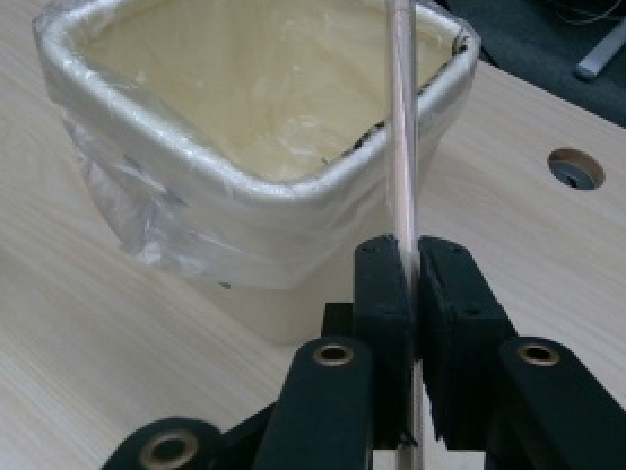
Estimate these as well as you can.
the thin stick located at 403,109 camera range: 12 centimetres
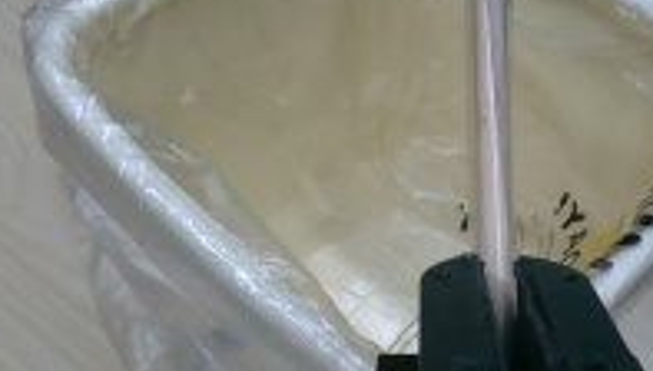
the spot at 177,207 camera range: 17 centimetres
